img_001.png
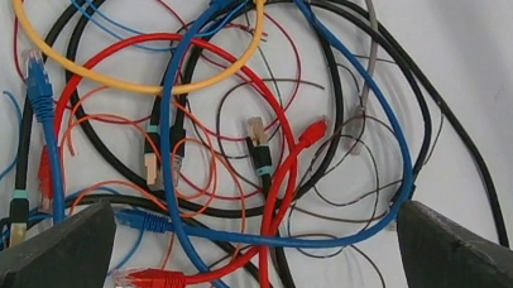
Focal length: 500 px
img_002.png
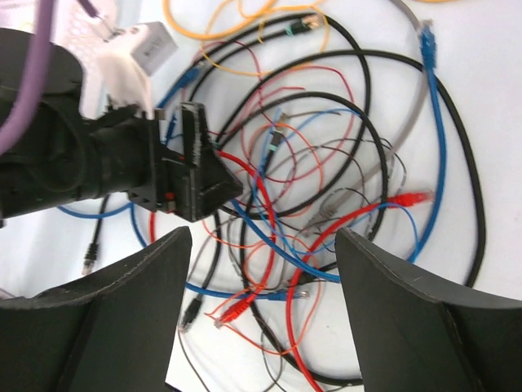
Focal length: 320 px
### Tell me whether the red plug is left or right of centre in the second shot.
Right.

